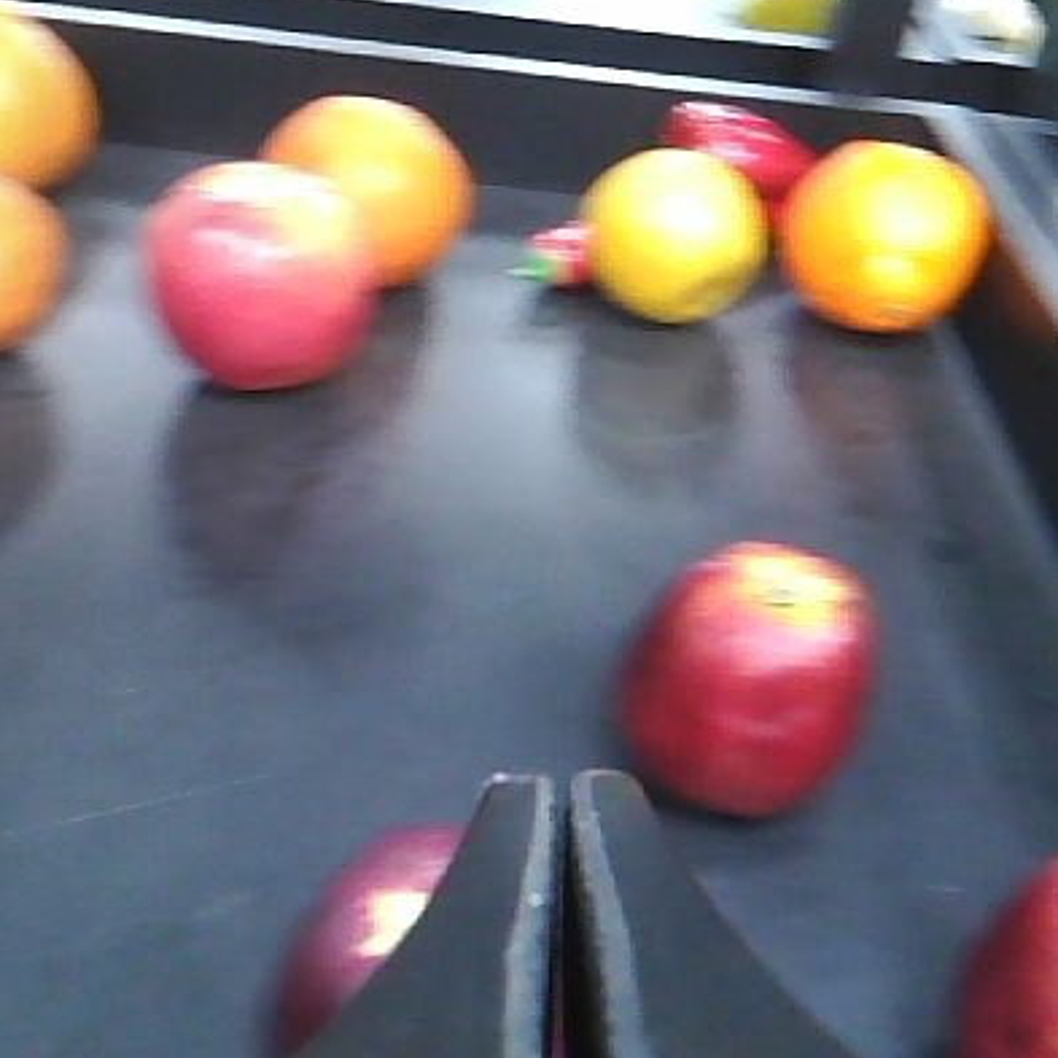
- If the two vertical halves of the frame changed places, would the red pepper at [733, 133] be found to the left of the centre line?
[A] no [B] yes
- [B]
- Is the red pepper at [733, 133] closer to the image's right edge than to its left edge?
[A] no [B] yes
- [B]
